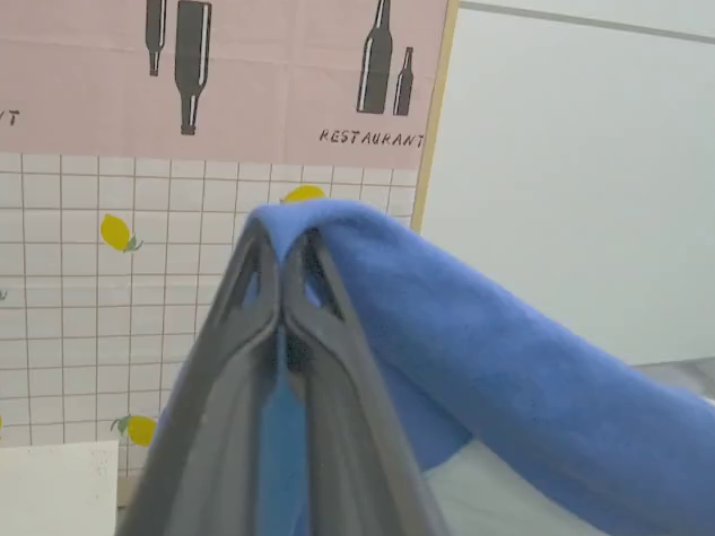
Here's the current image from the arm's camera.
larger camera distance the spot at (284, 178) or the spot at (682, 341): spot at (682, 341)
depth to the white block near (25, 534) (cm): 71
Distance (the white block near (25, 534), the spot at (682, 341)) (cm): 157
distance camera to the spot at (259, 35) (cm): 73
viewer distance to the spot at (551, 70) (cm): 116
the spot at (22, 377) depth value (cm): 79
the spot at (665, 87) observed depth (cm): 129
